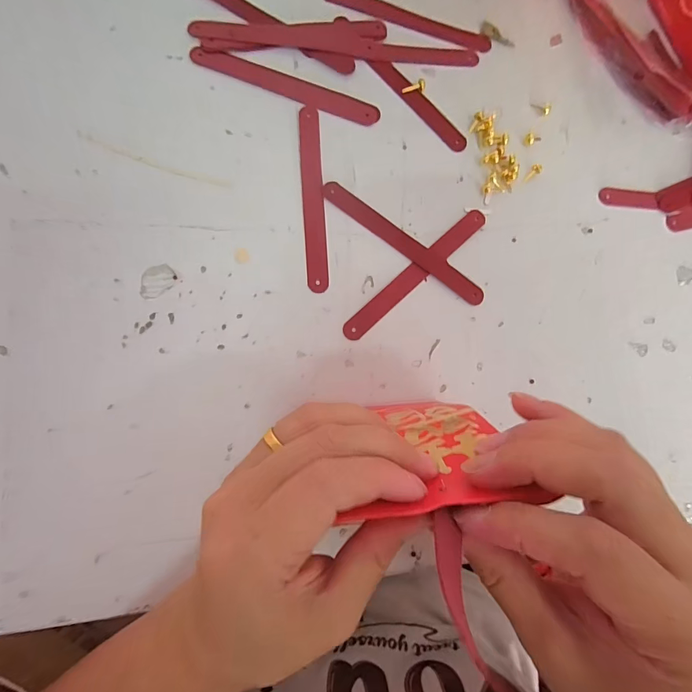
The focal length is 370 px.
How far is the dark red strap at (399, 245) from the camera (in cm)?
25.6
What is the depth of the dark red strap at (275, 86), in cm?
26.0
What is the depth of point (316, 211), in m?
0.25
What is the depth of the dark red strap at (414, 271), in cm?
25.4
